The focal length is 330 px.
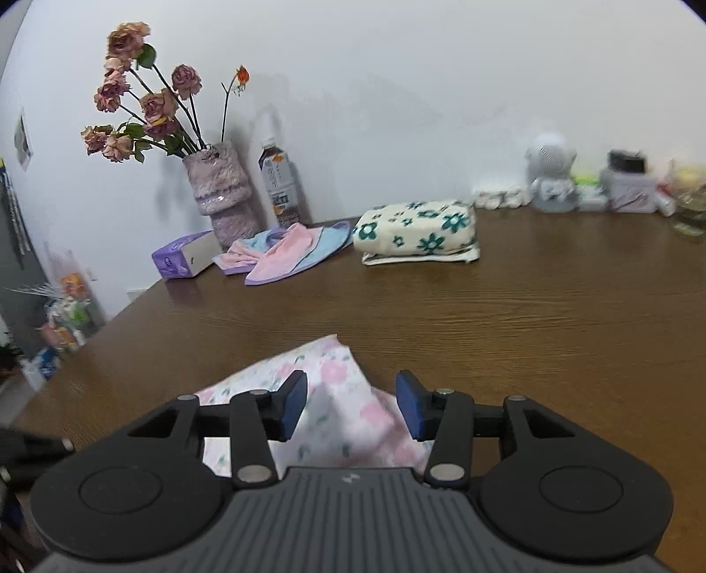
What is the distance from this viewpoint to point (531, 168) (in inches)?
19.89

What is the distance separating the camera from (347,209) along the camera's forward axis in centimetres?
70.3

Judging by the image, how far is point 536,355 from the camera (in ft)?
0.768

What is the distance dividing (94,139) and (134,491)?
0.870m

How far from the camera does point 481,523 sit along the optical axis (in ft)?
0.130

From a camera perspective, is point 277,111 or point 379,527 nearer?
point 379,527

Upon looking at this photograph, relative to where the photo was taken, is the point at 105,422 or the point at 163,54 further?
the point at 163,54

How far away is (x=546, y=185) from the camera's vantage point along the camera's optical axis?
474 millimetres

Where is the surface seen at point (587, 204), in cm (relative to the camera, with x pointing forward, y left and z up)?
(43.8, -39.7, 16.0)

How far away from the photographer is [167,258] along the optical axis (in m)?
0.615

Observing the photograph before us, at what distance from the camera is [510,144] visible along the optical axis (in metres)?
0.507

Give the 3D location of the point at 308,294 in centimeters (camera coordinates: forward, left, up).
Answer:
(42.4, 5.7, 0.5)

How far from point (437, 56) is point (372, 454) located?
613 millimetres

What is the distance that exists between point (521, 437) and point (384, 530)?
0.041m

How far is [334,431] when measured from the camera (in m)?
0.161

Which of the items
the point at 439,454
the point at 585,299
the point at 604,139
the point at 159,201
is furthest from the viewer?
the point at 159,201

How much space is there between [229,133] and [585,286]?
2.551ft

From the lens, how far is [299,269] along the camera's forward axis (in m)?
0.495

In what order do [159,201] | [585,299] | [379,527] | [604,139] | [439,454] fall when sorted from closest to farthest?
[379,527] < [439,454] < [585,299] < [604,139] < [159,201]

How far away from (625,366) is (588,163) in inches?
18.26

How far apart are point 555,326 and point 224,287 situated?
0.484 m

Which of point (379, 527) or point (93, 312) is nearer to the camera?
point (379, 527)

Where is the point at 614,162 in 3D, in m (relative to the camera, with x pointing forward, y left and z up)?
(0.410, -0.463, 0.242)
